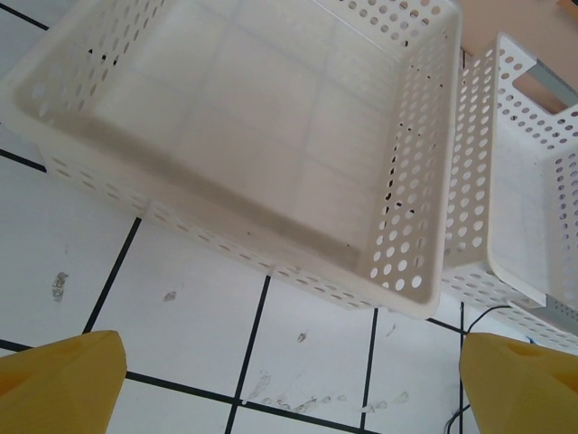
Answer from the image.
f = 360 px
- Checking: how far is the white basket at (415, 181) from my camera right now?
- ~29.3 centimetres
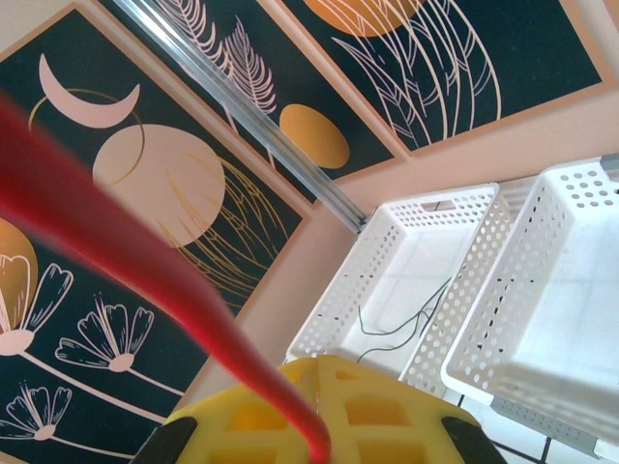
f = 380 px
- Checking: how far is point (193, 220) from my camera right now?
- ~78.7 centimetres
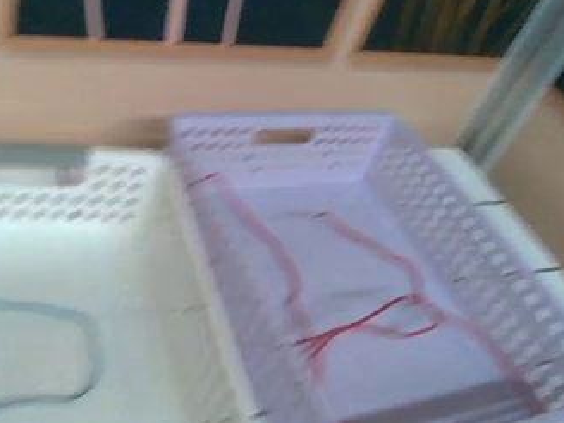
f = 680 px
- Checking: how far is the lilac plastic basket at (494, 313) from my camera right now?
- ~61.4 centimetres
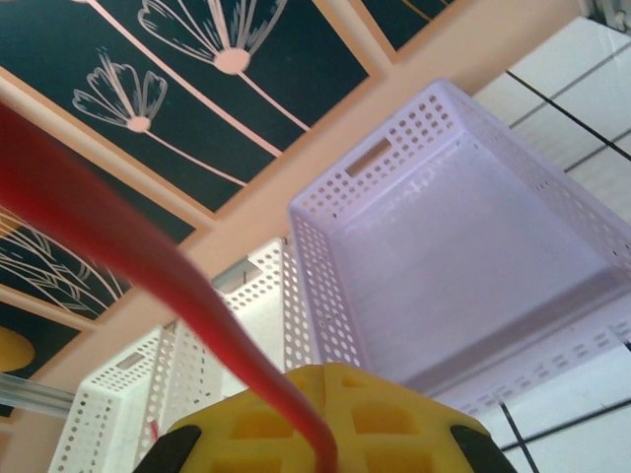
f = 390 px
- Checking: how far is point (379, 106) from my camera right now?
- ~53.5 centimetres
